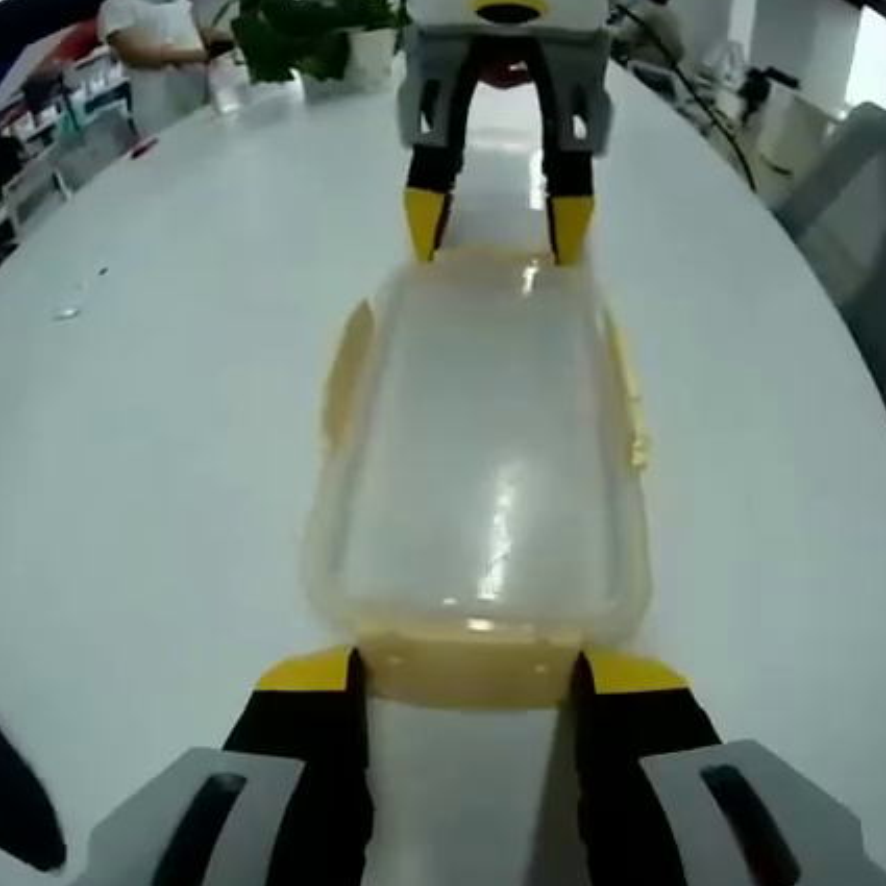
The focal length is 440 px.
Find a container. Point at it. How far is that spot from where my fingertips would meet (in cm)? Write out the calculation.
Where the fingertips would meet: at (463, 617), depth ≈ 12.4 cm
Container: at (476, 526), depth ≈ 14.3 cm
Forward = object depth - fingertip depth = 14.3 - 12.4 = 1.9 cm
Right of the fingertips ≈ 0.4 cm
Down from the fingertips ≈ -2.4 cm
Distance = √(forward² + right² + down²) = √(1.9² + 0.4² + (-2.4)²) = 3.1 cm
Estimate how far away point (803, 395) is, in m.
0.177
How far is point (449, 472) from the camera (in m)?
0.157
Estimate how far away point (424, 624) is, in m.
0.119
